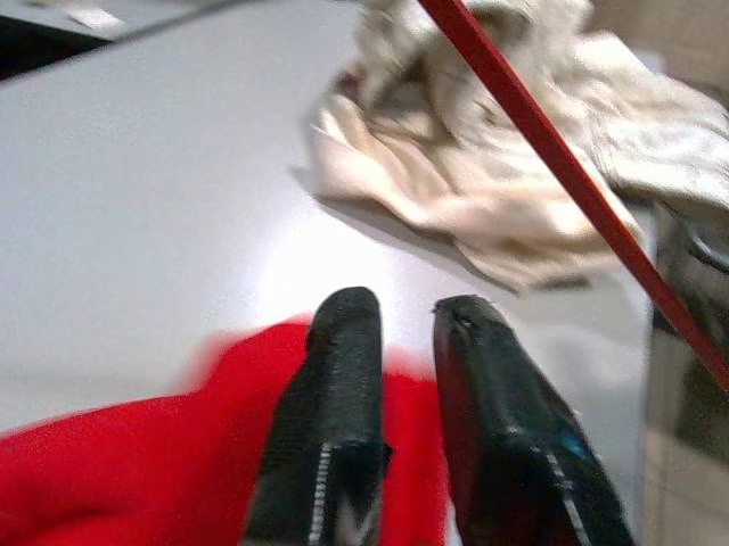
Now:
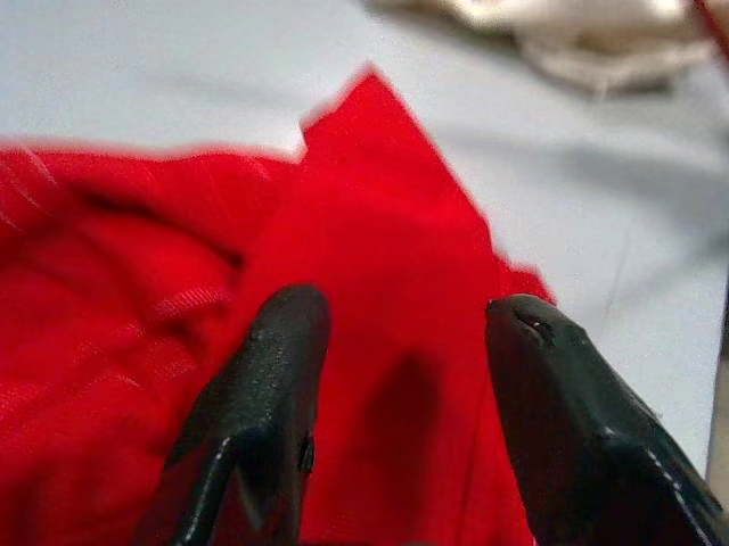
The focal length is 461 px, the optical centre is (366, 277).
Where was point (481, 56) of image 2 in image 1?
[422, 253]
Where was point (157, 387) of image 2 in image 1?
out of view
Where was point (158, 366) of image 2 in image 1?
out of view
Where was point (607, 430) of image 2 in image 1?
on the gripper
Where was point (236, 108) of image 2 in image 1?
[208, 326]
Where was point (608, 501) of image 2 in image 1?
on the gripper
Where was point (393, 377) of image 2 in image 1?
out of view
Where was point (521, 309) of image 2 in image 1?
on the gripper
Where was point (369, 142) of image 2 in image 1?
hidden
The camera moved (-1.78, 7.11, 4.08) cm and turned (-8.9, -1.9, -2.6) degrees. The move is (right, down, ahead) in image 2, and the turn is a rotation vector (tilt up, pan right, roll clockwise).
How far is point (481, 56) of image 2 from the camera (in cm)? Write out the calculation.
Match in image 1: (422, 253)
Lens distortion: small
Corrected for the turn = (422, 253) rotated by (8.9, 1.9, 2.6) degrees = (442, 183)
Shift in y = 183 − 56 = 127 px
Pixels from centre = 183 − 277 = -94 px
Depth = (focal length × move down − pixels from centre × move ahead) ÷ shift = (461 × 7.11 − (-94) × 4.08) ÷ 127 = (3277.71 − (-383.52)) ÷ 127 = 3661.23 ÷ 127 = 28.8 cm
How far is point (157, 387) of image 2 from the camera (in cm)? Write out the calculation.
Match in image 1: out of view, so can't triangulate
Depth by eye ≈ 11.2 cm
